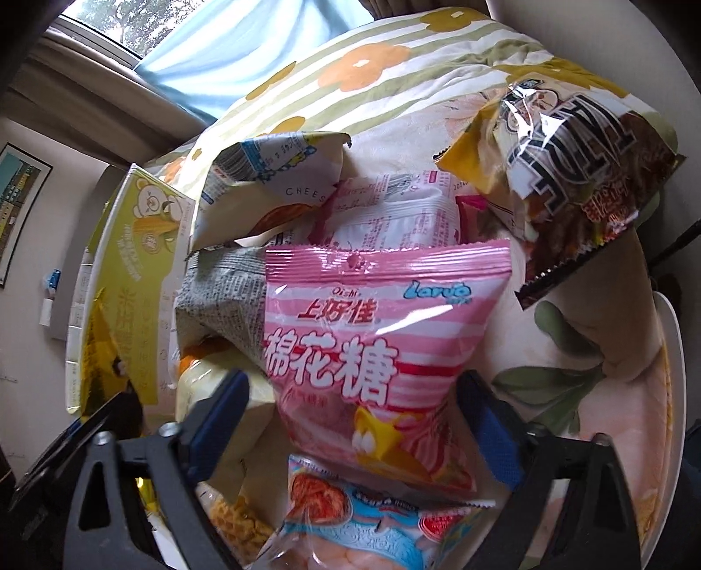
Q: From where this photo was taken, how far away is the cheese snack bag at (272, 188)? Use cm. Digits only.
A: 15.6
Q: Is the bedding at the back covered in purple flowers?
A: No, the flowers are orange and yellow.
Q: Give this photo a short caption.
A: Assorted packaged snacks near a bed
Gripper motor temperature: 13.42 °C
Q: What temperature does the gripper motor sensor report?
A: The gripper motor sensor reports 13.42 °C.
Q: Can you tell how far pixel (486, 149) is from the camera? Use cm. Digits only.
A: 11.2
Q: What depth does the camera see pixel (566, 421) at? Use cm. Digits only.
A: 8.7
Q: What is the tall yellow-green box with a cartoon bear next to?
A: It is next to a pile of snack bags, on their left.
